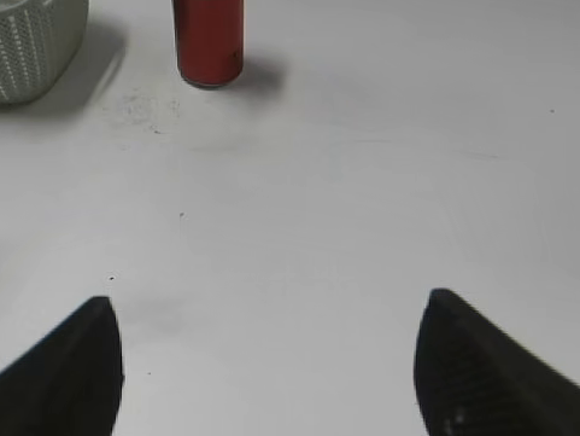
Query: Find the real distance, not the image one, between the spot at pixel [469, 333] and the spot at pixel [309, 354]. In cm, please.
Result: Roughly 24.0 cm
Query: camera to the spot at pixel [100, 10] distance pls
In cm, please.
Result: Roughly 53.6 cm
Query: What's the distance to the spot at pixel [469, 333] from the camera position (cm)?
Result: Roughly 10.0 cm
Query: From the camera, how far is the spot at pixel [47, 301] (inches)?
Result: Roughly 13.5 in
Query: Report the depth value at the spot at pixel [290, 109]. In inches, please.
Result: Roughly 18.3 in
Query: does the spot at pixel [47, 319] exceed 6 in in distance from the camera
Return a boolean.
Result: True
